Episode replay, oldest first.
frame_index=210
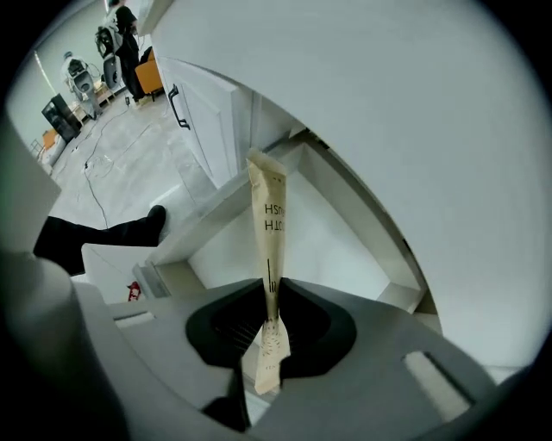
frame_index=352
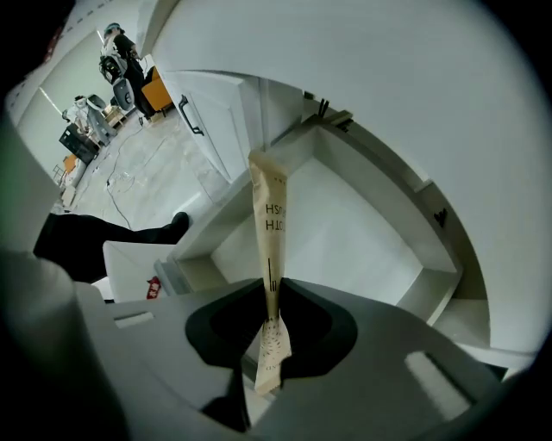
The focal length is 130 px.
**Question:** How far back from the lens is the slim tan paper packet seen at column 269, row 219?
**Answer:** 9.9cm

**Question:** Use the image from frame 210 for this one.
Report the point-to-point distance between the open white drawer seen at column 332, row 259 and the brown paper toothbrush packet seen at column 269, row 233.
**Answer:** 10.4cm

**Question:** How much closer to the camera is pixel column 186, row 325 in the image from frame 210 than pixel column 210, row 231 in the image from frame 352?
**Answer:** 8.0cm

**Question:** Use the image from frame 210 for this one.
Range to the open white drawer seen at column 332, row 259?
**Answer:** 15.4cm

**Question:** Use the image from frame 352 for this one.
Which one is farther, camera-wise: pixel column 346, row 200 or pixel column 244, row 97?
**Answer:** Pixel column 346, row 200

